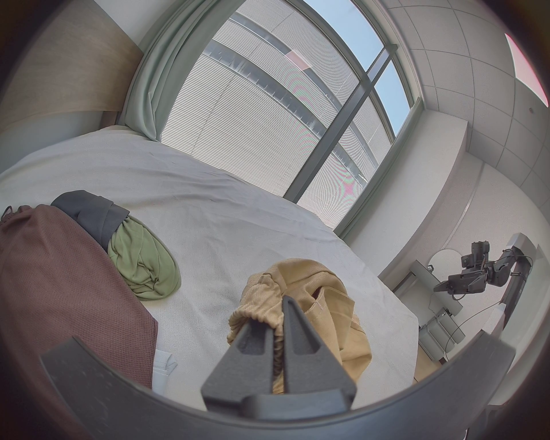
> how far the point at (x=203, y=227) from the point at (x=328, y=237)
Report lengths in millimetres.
965
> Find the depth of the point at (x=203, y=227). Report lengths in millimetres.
363
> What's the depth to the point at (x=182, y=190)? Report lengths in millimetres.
444
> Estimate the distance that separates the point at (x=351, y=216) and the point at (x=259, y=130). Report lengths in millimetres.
1605
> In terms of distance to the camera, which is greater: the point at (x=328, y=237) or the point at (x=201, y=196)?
point at (x=328, y=237)
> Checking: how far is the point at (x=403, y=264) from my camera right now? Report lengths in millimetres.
1840
